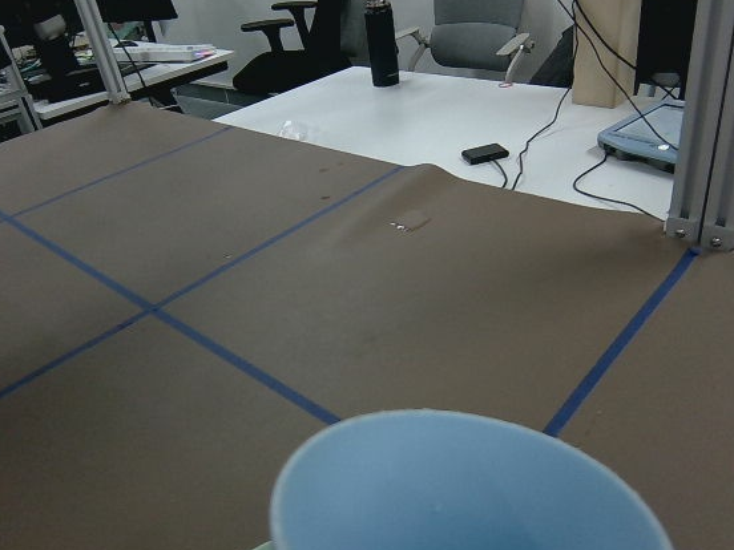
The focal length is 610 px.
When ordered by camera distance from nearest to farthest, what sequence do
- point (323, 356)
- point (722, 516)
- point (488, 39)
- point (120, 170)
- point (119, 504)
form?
1. point (722, 516)
2. point (119, 504)
3. point (323, 356)
4. point (120, 170)
5. point (488, 39)

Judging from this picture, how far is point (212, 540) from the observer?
1.269 ft

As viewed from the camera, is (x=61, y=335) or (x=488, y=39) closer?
(x=61, y=335)

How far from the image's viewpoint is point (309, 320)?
1.878 ft

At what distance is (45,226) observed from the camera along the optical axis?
0.837 metres

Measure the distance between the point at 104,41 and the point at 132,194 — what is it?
1.564 feet

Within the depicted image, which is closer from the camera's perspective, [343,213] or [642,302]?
[642,302]

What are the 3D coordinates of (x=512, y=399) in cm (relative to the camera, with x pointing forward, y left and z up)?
(45.3, -10.8, -9.2)

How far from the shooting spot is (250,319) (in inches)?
23.13

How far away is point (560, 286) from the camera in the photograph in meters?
0.565

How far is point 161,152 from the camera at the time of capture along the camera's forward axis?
103.7 centimetres

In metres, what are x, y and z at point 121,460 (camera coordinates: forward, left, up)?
(0.457, 0.181, -0.137)

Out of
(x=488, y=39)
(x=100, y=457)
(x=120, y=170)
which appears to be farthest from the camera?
(x=488, y=39)

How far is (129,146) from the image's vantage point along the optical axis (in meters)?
1.087

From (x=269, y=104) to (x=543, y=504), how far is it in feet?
4.881

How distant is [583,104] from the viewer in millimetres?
1245

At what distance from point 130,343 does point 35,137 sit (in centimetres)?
82.7

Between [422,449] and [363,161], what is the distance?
0.724 m

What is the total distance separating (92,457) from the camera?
0.463m

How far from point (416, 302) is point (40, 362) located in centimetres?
35.4

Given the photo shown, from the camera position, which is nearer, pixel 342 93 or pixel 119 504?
pixel 119 504

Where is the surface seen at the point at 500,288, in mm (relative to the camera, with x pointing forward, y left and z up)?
(574, -126, -13)

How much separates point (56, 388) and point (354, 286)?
0.281 meters
